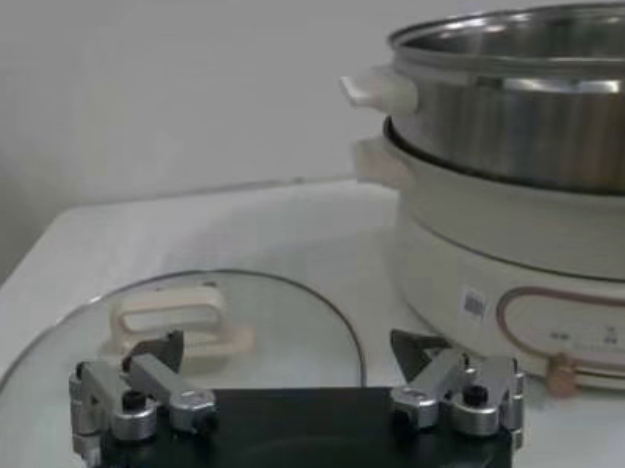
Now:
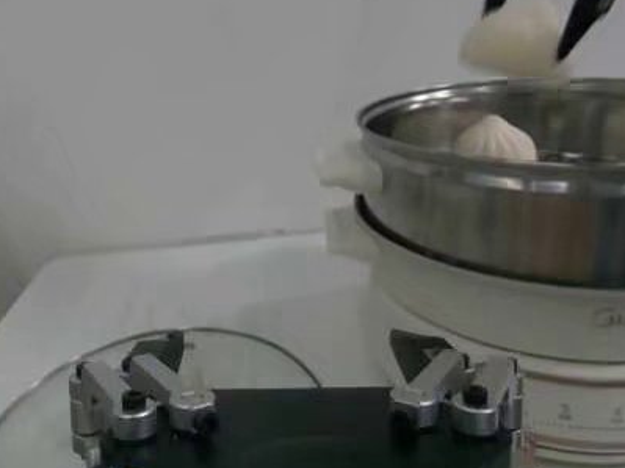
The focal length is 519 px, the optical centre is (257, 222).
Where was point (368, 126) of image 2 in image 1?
[401, 45]
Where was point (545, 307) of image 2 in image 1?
[594, 221]
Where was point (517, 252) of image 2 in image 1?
[565, 162]
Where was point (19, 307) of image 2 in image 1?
[35, 254]
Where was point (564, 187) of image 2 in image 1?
[615, 86]
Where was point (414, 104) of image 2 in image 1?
[446, 32]
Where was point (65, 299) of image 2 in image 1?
[81, 246]
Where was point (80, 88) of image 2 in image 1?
[91, 29]
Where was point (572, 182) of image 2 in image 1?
[624, 80]
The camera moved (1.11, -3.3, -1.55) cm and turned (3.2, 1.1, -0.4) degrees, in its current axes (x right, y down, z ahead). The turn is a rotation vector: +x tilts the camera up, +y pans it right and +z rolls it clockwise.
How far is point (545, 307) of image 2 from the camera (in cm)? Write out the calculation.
Same point in image 1: (594, 221)
Lens distortion: small
With the camera's turn undone = (594, 221) rotated by (-3.2, -1.1, 0.4) degrees = (580, 252)
Shift in y = 252 - 307 = -55 px
Pixels from centre = 252 - 222 = 30 px
Depth = (focal length * move down - pixels from centre * move ahead) / shift = (519 * (-3.3) - 30 * (-1.55)) / (-55) = (-1712.7 - (-46.5)) / (-55) = -1666.2 / (-55) = 30.3 cm
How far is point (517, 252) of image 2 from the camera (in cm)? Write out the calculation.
Same point in image 1: (565, 162)
Lens distortion: small
With the camera's turn undone = (565, 162) rotated by (-3.2, -1.1, 0.4) degrees = (551, 194)
Shift in y = 194 - 252 = -58 px
Pixels from centre = 194 - 222 = -28 px
Depth = (focal length * move down - pixels from centre * move ahead) / shift = (519 * (-3.3) - (-28) * (-1.55)) / (-58) = (-1712.7 - 43.4) / (-58) = -1756.1 / (-58) = 30.3 cm
